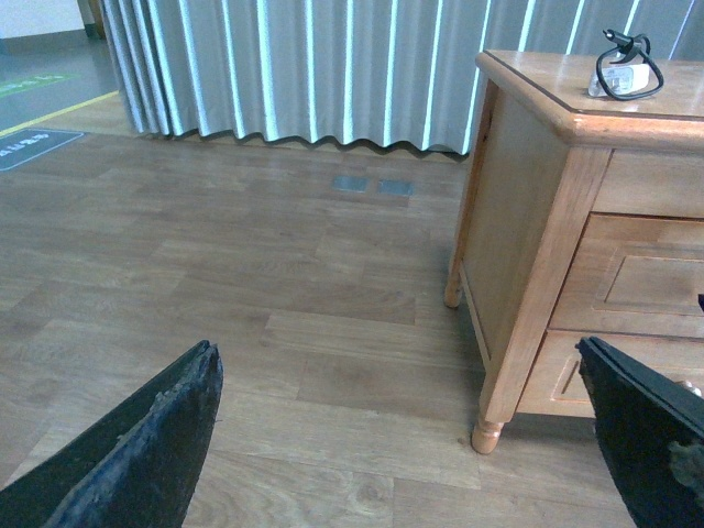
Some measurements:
1. The gripper needs to line up with the white charger at (624, 80); what side-to-side move does that take? A rough figure will do.
Right 24 cm
2. By how much should the gripper move forward to bring its tips level with the white charger at (624, 80)? A rough figure will do.
About 36 cm
